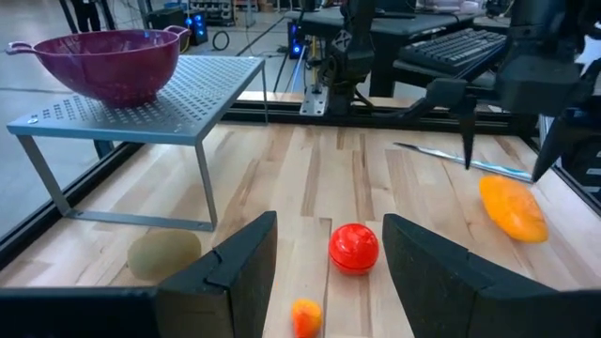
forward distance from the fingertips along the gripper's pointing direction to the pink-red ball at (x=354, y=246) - 17.3cm
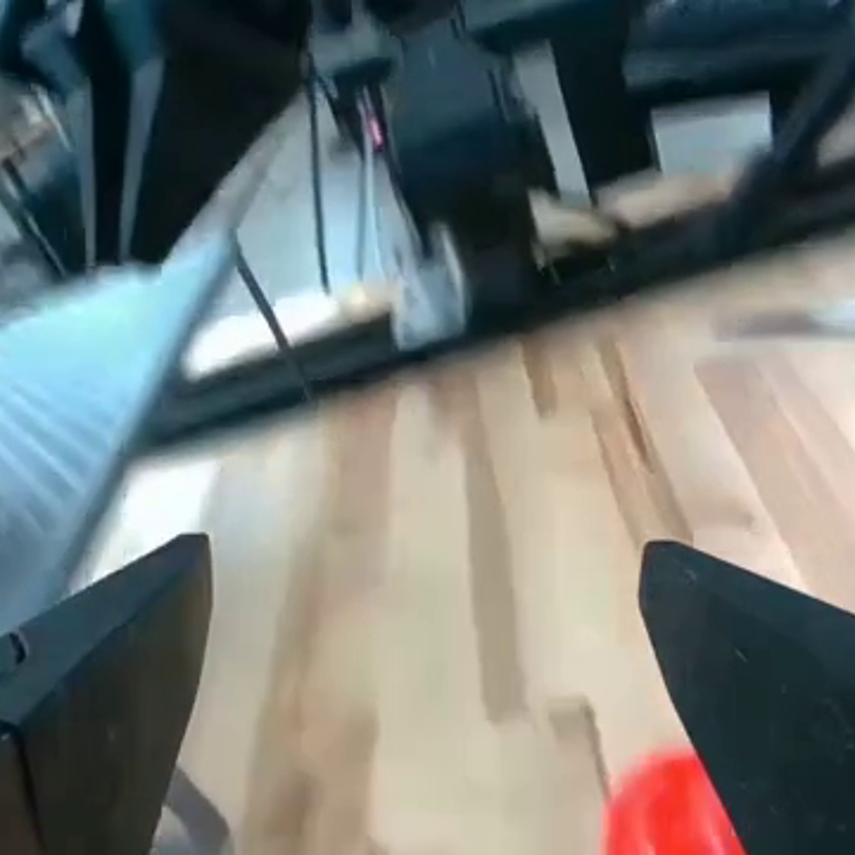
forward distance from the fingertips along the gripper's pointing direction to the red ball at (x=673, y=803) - 6.6cm
